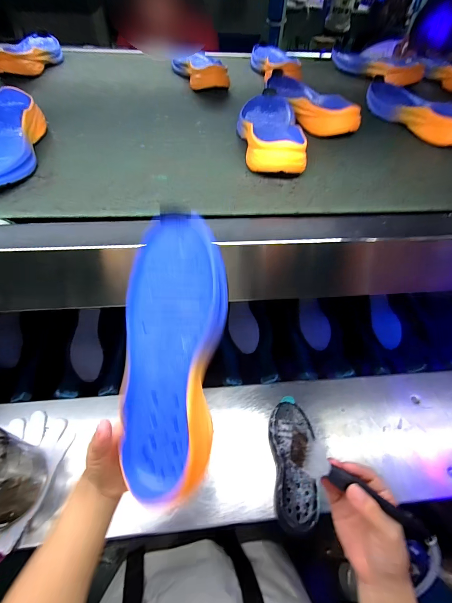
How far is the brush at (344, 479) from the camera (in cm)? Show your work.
Edge pixels: (291, 440), (425, 541)
True span across the line of sight ≈ 17.5 cm
Span in pixels = √((425 - 291)² + (541 - 440)²) = 168 px
Focal length ≈ 290 px
Depth = focal length · true span / span in pixels = 290 · 17.5 / 168 = 30.2 cm
